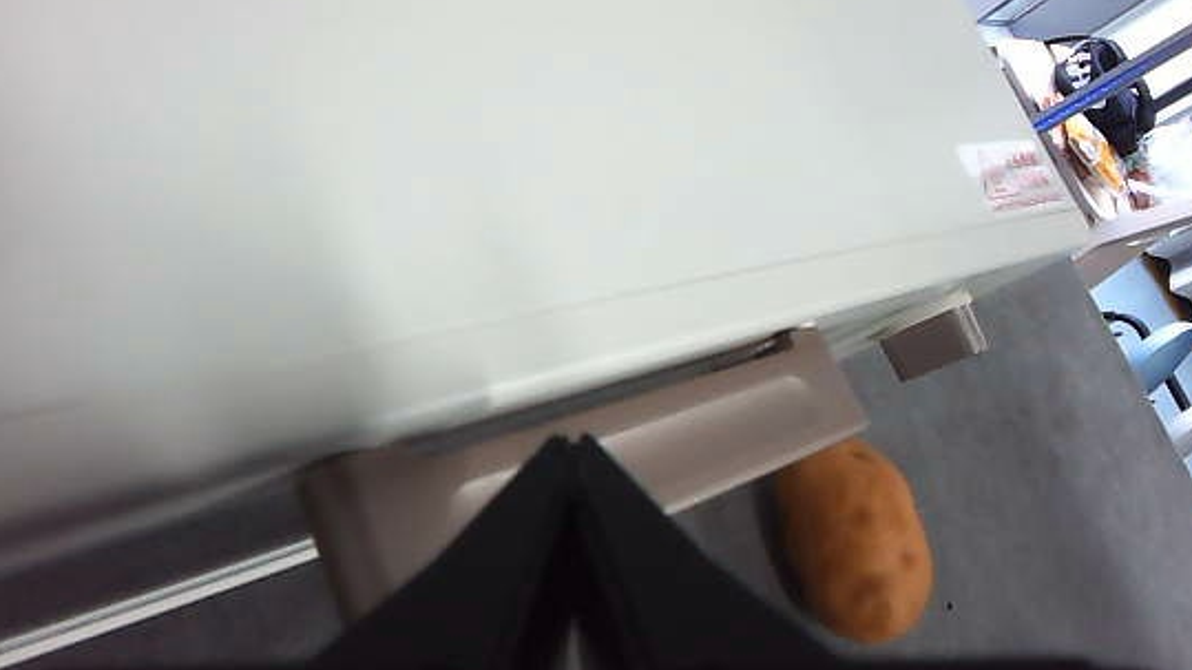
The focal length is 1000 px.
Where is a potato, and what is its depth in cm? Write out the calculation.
Location: (854, 540)
Edge pixels: (789, 564), (920, 522)
Span in pixels = √((920 - 789)² + (564 - 522)²) = 138 px
True span ≈ 6.1 cm
Depth = focal length · true span / span in pixels = 1000 · 6.1 / 138 = 44.2 cm
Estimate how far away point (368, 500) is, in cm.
14.9
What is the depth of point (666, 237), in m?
0.19
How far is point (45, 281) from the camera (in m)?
0.12
